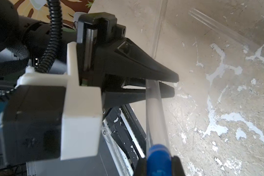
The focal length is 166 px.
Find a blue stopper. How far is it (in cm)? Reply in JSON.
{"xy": [158, 171], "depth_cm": 8.1}
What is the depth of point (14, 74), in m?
0.172
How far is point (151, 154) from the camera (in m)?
0.091
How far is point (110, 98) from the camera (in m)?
0.165
